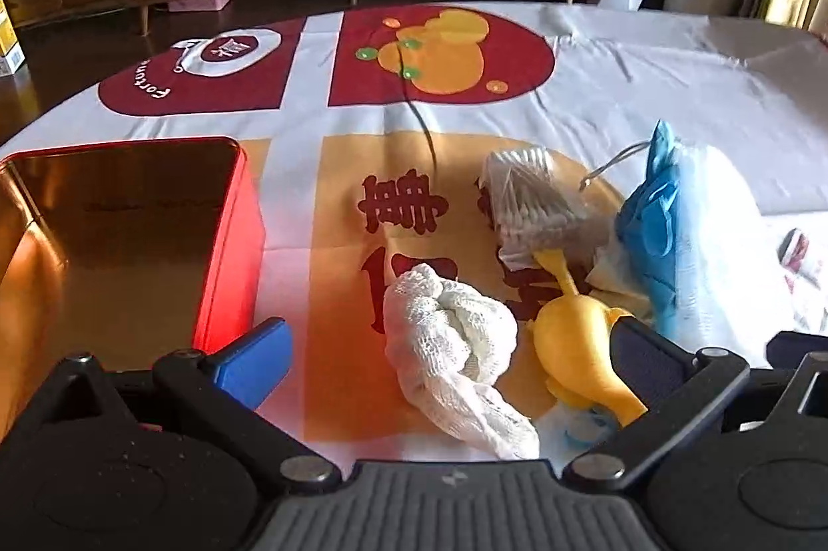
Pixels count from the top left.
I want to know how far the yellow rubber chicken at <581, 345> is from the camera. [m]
It's about 0.215 m away.
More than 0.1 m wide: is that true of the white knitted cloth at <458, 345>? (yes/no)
no
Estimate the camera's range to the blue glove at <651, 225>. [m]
Around 0.238 m.
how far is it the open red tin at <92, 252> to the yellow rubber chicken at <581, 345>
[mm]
Estimated: 293 mm.
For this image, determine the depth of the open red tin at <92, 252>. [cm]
About 25.7 cm.
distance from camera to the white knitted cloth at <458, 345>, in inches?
Looks like 7.8 in.
